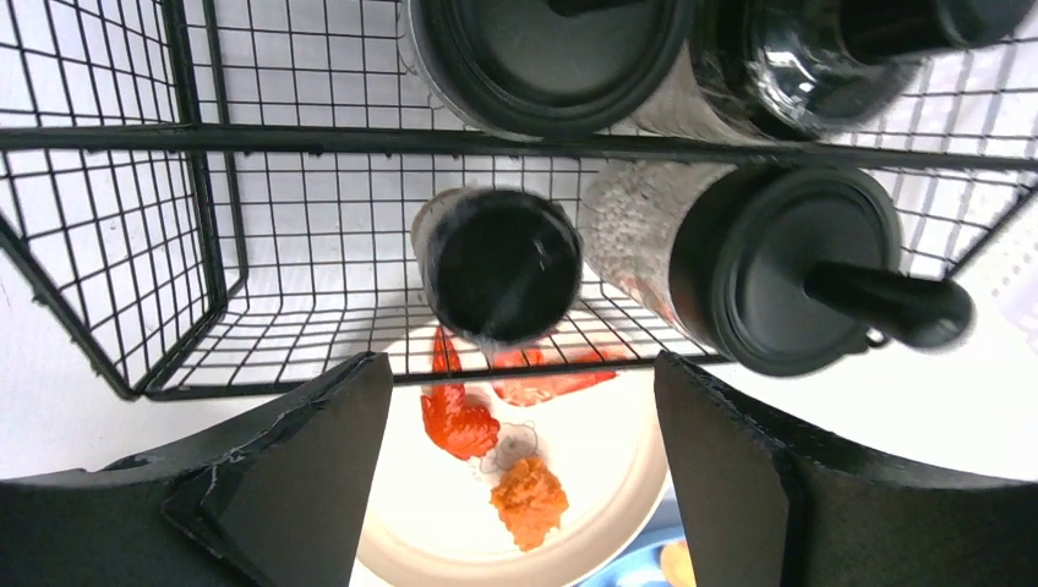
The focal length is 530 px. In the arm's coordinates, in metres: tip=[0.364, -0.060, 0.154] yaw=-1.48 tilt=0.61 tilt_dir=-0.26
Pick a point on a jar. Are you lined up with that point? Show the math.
Jar: at (750, 250)
Spot straight below the gripper: (464, 258)
Gap right in the picture ≈ 0.059 m
Gap up in the picture ≈ 0.033 m
Picture right, in the arm's axes = (cos(yaw), sin(yaw)) = (cos(-1.48), sin(-1.48)) = (0.091, -0.996)
Picture up, in the arm's axes = (-sin(yaw), cos(yaw)) = (0.996, 0.091)
Move = gap right × picture right + gap up × picture up = 0.059 × (0.091, -0.996) + 0.033 × (0.996, 0.091) = (0.038, -0.056) m
Goal = tip + move = (0.364, -0.060) + (0.038, -0.056) = (0.402, -0.116) m
Length of the move = √(0.038² + (-0.056)²) = 0.068 m
Lined up (within 0.02 m)? 0.068 ≥ 0.02, so no
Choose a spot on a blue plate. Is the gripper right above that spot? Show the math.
Blue plate: at (643, 549)
Spot straight below the gripper: (464, 258)
Gap right in the picture ≈ 0.109 m
Gap up in the picture ≈ -0.202 m
Picture right, in the arm's axes = (cos(yaw), sin(yaw)) = (cos(-1.48), sin(-1.48)) = (0.091, -0.996)
Picture up, in the arm's axes = (-sin(yaw), cos(yaw)) = (0.996, 0.091)
Move = gap right × picture right + gap up × picture up = 0.109 × (0.091, -0.996) + (-0.202) × (0.996, 0.091) = (-0.191, -0.127) m
Goal = tip + move = (0.364, -0.060) + (-0.191, -0.127) = (0.173, -0.187) m
Length of the move = √((-0.191)² + (-0.127)²) = 0.229 m
Lined up (within 0.02 m)? 0.229 ≥ 0.02, so no
